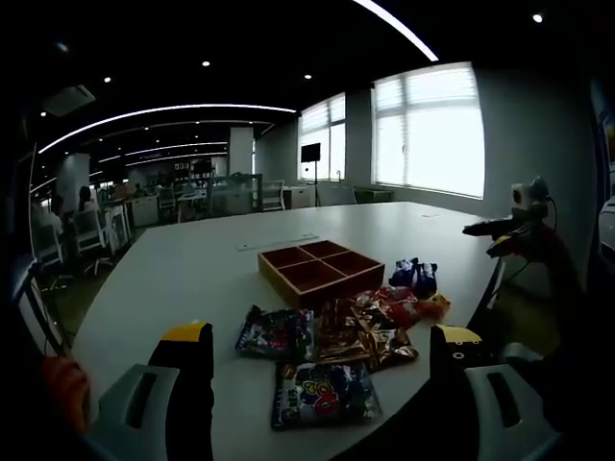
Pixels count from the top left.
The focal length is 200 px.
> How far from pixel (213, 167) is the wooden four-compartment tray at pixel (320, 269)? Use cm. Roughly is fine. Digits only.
591
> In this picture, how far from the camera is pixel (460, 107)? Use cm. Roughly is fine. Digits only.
159
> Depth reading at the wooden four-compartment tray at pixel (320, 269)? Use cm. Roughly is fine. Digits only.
42
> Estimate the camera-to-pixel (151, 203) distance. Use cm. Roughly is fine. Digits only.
378
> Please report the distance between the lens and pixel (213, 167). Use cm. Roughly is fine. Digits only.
507
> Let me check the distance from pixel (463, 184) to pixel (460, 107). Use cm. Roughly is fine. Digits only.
98
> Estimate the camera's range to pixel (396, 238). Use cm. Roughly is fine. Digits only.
73
